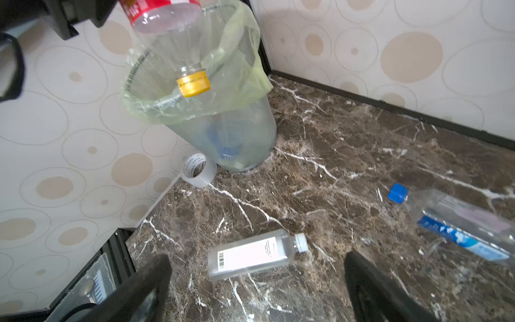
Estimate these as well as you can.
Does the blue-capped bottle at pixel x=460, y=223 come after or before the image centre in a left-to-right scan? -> after
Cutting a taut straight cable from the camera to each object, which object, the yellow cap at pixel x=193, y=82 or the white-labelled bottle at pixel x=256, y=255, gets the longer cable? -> the white-labelled bottle
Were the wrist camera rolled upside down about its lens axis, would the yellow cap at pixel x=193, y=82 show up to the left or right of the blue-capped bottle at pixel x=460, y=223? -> right
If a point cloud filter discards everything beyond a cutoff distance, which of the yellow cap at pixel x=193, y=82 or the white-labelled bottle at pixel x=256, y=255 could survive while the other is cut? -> the yellow cap
